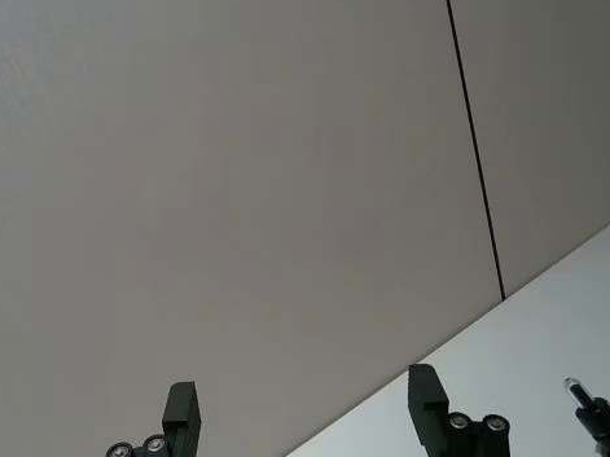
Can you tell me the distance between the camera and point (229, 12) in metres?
0.329

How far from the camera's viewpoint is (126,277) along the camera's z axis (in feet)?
1.033

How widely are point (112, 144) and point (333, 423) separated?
0.268m

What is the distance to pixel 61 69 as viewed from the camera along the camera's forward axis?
28.1 cm

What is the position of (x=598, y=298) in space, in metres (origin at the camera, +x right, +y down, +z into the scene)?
(0.275, 0.065, 0.487)

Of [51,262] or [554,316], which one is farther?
[554,316]

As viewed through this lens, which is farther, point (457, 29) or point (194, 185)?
point (457, 29)

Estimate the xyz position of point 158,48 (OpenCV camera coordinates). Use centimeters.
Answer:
(-9.0, -11.1, 30.8)

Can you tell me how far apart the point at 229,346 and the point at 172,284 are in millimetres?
64

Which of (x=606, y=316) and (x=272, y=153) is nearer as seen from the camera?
(x=272, y=153)

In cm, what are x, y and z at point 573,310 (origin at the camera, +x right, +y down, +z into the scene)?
(24.6, 7.5, 47.8)

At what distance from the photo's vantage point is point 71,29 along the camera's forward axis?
11.07 inches

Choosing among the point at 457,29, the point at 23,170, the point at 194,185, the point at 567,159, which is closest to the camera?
the point at 23,170

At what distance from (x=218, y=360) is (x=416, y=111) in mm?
253

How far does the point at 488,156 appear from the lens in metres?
0.480

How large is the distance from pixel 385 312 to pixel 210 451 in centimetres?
17.7

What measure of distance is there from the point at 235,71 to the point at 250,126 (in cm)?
3.7

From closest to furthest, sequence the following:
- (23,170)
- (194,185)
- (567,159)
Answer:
(23,170), (194,185), (567,159)

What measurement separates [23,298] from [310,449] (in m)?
0.231

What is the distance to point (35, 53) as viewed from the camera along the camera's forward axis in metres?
0.273

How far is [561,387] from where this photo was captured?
39.7cm

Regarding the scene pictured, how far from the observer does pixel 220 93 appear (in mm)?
333

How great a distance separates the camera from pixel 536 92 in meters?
0.506
